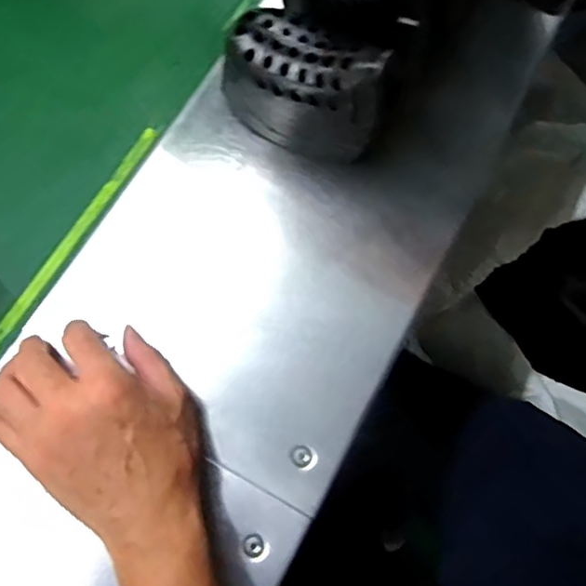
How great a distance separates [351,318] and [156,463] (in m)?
0.163

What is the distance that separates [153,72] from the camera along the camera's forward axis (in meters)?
0.544

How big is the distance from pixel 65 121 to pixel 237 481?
13.49 inches

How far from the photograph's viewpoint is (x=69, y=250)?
473 millimetres

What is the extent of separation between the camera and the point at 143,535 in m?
0.339

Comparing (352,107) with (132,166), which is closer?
(352,107)

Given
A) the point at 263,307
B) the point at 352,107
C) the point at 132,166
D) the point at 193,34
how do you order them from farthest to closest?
the point at 193,34 > the point at 132,166 > the point at 263,307 > the point at 352,107

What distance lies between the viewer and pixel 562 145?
78.4 centimetres

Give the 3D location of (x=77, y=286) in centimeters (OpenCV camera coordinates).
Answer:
(-15.4, -0.4, 43.5)

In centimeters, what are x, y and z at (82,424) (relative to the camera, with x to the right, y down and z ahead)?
(-11.7, 7.3, 33.9)

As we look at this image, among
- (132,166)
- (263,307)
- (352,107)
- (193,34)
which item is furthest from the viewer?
(193,34)

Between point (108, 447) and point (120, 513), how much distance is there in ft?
0.124

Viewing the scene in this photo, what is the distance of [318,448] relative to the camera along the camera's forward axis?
40.0 centimetres

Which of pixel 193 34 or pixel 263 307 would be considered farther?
pixel 193 34

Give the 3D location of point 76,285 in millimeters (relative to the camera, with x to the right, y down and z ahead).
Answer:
(-155, -6, 436)

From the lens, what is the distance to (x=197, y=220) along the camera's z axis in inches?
18.12

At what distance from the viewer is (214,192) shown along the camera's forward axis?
0.463 metres

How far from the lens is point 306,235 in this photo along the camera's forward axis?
0.447 meters

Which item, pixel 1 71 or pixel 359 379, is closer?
pixel 359 379

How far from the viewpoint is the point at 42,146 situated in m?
0.515

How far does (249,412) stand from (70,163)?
0.880ft

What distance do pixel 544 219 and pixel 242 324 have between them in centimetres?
44.1

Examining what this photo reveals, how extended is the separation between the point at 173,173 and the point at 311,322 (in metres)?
0.161
